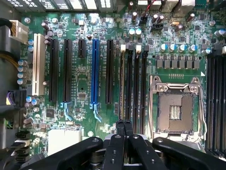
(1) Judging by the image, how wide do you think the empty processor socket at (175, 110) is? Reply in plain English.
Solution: The width of the empty processor socket at (175, 110) is 0.048 meters.
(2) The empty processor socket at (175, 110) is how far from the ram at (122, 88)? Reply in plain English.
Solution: The ram at (122, 88) and the empty processor socket at (175, 110) are 0.082 meters apart.
